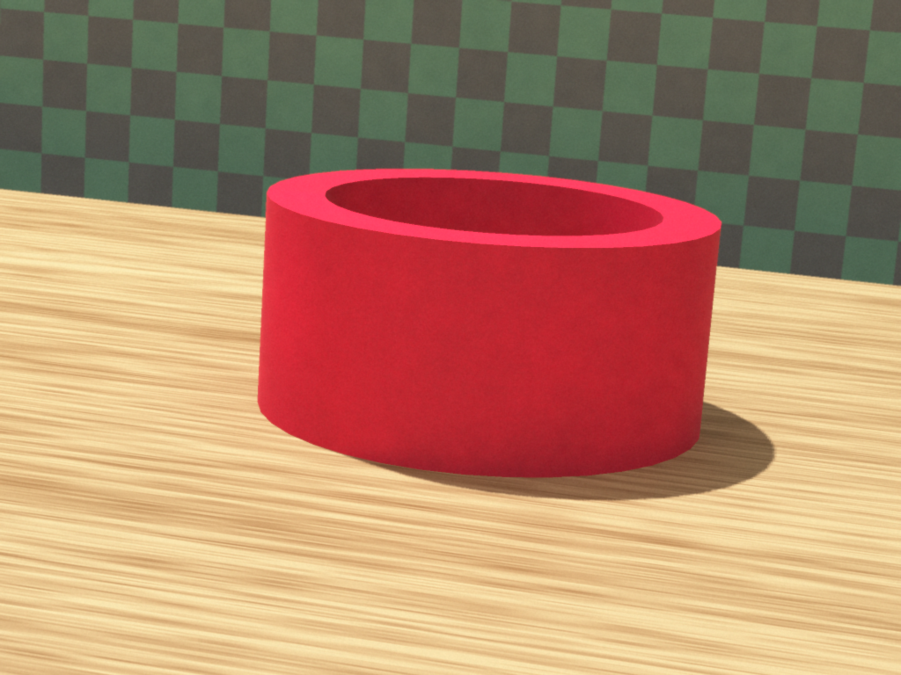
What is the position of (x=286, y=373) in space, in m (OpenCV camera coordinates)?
(-0.035, 0.008, 0.407)

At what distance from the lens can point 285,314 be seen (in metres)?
0.41

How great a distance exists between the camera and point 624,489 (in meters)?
0.39

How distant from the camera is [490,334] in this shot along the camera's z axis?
0.38 meters

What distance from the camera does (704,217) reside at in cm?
42.8

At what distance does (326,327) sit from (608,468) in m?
0.07

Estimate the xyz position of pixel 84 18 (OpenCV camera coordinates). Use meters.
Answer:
(-0.152, -0.132, 0.789)

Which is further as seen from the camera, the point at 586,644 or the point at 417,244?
the point at 417,244

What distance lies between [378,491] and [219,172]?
43.6cm

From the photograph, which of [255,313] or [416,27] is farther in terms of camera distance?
[416,27]

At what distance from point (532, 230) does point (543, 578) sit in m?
0.15

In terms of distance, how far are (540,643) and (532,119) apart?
47.3cm

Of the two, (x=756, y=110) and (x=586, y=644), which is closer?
(x=586, y=644)

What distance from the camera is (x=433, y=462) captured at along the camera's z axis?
0.39 meters

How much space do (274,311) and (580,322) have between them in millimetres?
70

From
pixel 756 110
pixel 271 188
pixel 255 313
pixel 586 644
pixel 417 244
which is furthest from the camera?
pixel 756 110

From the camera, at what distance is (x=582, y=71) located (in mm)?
746

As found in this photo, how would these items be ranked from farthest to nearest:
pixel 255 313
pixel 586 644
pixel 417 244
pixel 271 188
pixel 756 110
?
pixel 756 110 → pixel 255 313 → pixel 271 188 → pixel 417 244 → pixel 586 644

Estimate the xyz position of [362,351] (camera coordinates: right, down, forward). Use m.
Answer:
(-0.018, 0.003, 0.389)

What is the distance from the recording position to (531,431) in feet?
1.27

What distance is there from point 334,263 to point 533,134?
0.38 metres

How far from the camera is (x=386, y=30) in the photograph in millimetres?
761

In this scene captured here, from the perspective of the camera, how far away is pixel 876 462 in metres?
0.42
